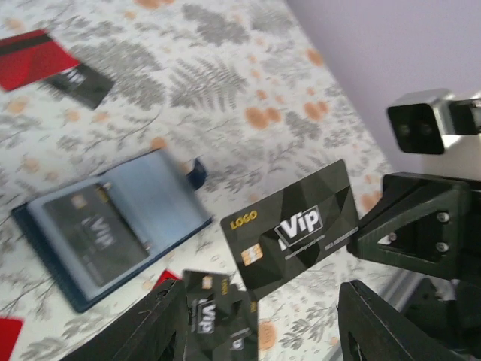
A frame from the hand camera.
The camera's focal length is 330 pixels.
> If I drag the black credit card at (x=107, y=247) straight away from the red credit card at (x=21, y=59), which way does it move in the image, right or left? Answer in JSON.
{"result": "right"}
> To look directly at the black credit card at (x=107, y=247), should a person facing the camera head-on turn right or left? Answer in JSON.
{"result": "right"}
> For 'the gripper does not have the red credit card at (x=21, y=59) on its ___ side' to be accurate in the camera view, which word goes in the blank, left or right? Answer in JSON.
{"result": "right"}
